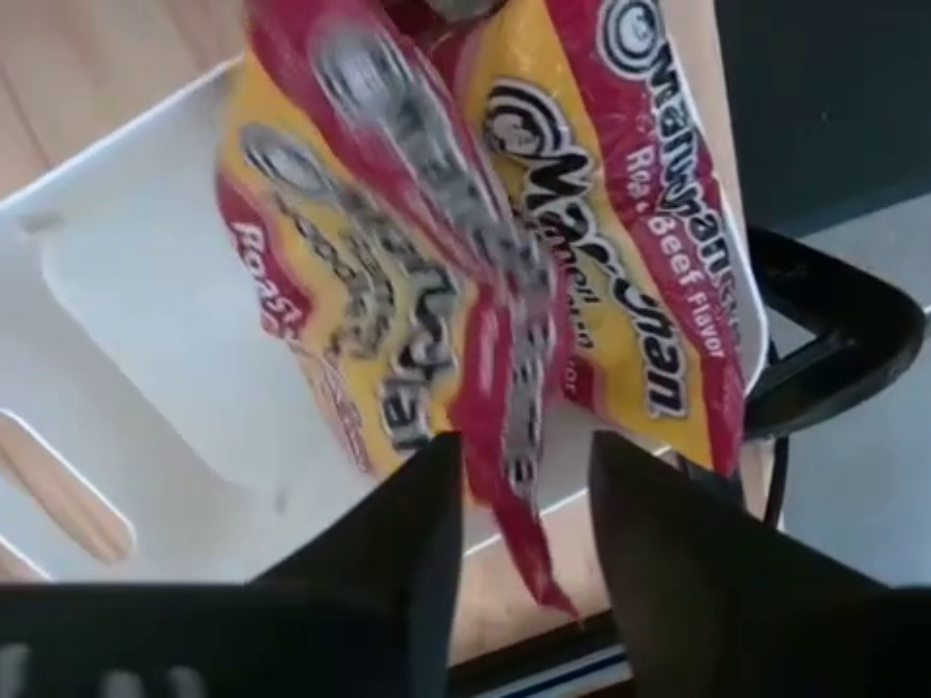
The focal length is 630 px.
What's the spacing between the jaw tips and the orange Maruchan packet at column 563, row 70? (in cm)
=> 6.8 centimeters
